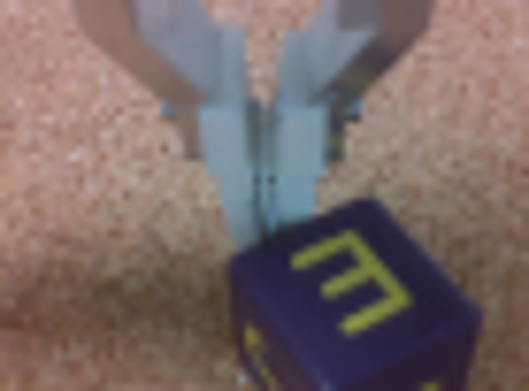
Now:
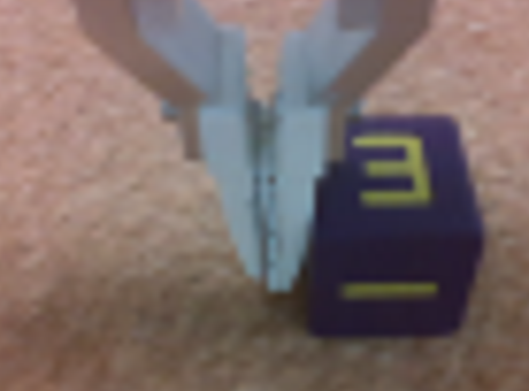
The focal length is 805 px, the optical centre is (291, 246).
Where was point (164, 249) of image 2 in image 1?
[441, 234]
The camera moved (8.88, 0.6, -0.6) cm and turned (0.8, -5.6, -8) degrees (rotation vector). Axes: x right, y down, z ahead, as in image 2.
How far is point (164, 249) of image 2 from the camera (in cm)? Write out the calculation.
Match in image 1: (441, 234)
Lens distortion: small
With the camera's turn undone = (441, 234) rotated by (-0.8, 5.6, 8) degrees = (523, 272)
Shift in x = 523 − 164 = 359 px
Pixels from centre = 523 − 291 = 232 px
Depth = (focal length × move right − pixels from centre × move ahead) / shift = (805 × 8.88 − 232 × (-0.6)) / 359 = (7148.4 − (-139.2)) / 359 = 7287.6 / 359 = 20.3 cm
